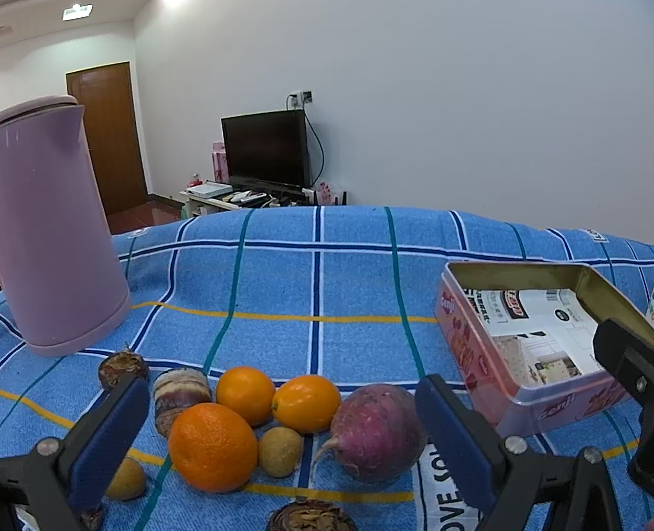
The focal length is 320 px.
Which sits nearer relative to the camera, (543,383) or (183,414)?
(183,414)

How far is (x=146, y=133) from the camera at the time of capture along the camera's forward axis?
134.53 inches

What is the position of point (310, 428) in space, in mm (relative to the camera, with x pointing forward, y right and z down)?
(159, -7, 88)

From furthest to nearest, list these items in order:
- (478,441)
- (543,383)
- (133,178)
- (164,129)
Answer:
(133,178) → (164,129) → (543,383) → (478,441)

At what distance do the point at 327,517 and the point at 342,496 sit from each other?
3.2 cm

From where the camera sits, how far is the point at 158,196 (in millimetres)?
3716

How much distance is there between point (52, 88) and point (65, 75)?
0.243m

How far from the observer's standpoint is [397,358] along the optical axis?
0.761ft

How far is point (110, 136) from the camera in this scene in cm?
321.6

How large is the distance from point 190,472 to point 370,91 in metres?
1.628

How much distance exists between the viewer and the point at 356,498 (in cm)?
13.3

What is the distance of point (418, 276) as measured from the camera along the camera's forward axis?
1.021 ft

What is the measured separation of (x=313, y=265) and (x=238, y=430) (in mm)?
200

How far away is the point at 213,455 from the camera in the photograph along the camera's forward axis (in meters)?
0.121

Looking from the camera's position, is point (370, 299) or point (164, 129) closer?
point (370, 299)

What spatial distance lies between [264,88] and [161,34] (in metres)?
1.997

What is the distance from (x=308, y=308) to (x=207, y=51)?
8.895 feet

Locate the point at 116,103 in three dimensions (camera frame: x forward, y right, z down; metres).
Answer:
(3.123, -2.634, -2.206)

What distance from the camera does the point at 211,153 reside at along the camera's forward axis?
2.516 metres

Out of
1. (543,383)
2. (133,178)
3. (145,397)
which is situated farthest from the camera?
(133,178)

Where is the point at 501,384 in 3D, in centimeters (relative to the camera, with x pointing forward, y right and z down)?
(15.4, 10.1, 6.4)

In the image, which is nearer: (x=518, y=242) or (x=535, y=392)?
(x=535, y=392)

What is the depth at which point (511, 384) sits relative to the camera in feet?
0.485
